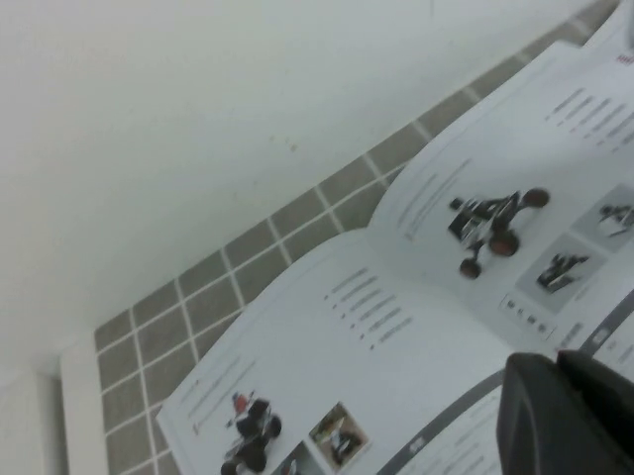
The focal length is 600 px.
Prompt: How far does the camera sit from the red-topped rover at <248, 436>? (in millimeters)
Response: ~403 millimeters

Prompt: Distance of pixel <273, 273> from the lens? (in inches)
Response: ~19.1 inches

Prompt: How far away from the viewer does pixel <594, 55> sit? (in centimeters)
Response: ~46.8 centimeters

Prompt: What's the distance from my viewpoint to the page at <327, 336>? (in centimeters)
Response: ~40.8 centimeters

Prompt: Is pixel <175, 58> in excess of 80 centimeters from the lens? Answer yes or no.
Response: no

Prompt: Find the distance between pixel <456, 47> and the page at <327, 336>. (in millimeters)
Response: ~247 millimeters

